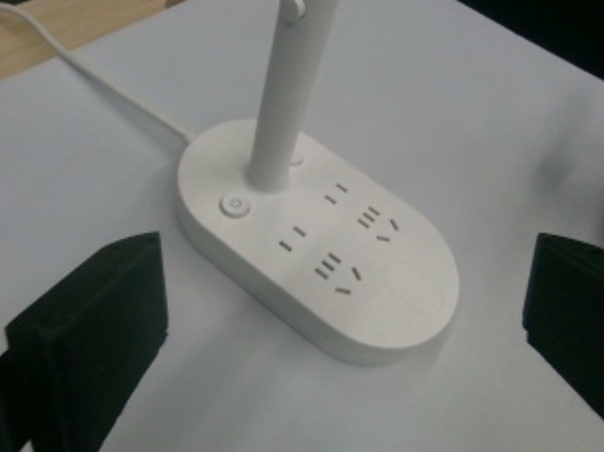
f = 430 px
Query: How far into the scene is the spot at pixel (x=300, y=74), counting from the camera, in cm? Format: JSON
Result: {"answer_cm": 18.2}
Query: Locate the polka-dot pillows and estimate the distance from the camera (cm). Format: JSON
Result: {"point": null, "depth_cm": null}
